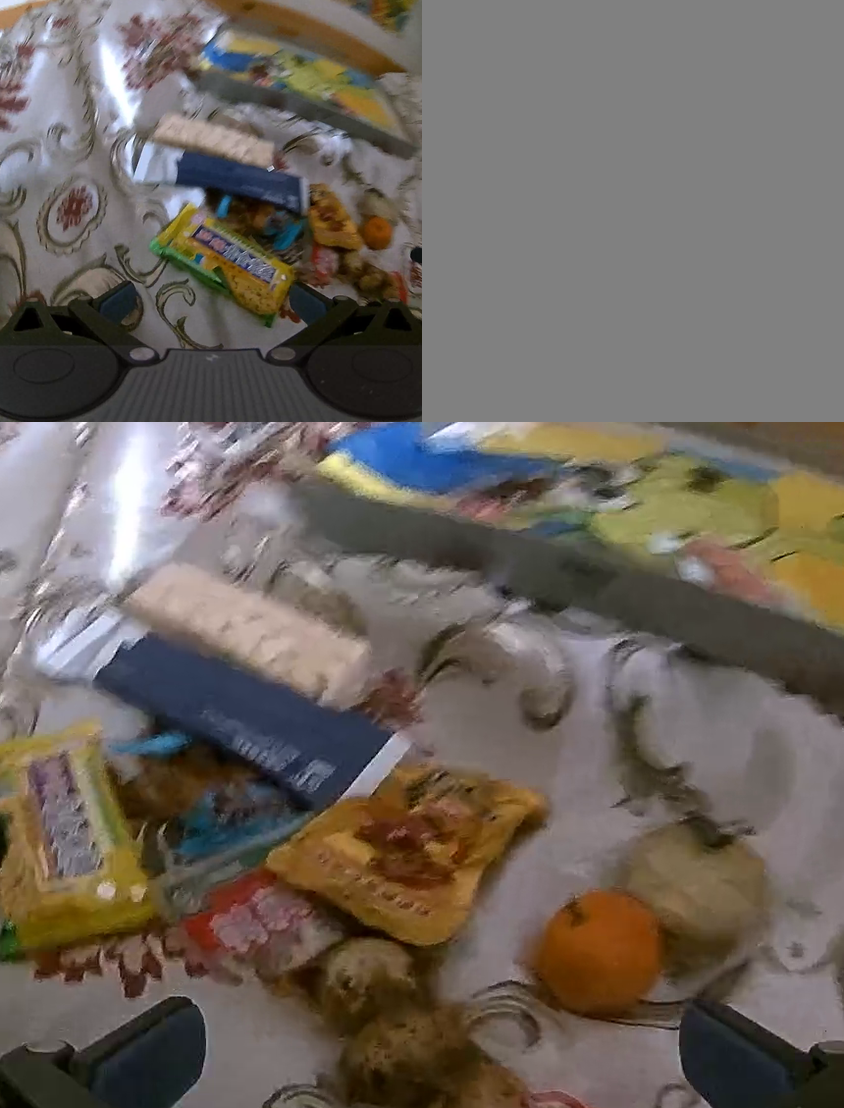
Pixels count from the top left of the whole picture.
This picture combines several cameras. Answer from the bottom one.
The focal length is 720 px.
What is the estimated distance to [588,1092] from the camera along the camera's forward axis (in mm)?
173

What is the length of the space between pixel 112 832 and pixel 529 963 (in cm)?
14.1

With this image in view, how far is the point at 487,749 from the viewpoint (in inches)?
11.57

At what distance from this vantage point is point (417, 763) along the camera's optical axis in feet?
0.98

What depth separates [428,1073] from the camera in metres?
0.17

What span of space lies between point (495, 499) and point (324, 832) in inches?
9.44

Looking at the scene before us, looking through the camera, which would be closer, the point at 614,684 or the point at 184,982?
the point at 184,982

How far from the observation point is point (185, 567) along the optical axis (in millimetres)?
345

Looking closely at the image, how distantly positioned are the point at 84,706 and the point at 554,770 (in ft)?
0.65

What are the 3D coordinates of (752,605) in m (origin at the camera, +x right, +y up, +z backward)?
(0.126, 0.064, -0.259)

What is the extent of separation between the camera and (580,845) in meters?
0.26

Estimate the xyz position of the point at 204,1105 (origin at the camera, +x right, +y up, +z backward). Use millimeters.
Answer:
(-55, -84, -164)

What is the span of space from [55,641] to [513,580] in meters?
0.21

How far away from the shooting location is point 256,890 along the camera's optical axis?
8.54 inches

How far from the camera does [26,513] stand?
379 mm

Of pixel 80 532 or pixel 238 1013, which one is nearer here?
pixel 238 1013

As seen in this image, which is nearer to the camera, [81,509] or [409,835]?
[409,835]
